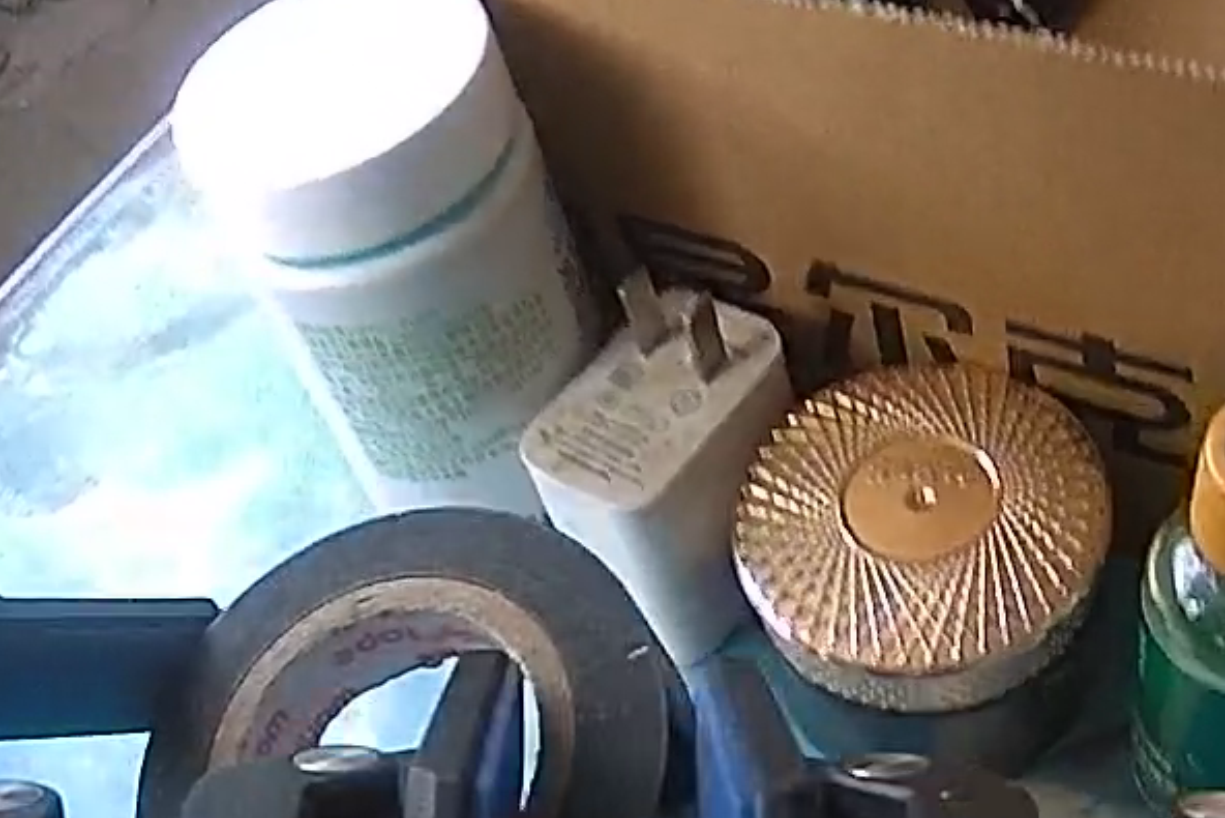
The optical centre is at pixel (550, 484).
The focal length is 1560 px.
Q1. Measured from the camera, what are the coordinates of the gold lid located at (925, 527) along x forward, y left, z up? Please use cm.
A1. 23.3, -5.0, -3.1

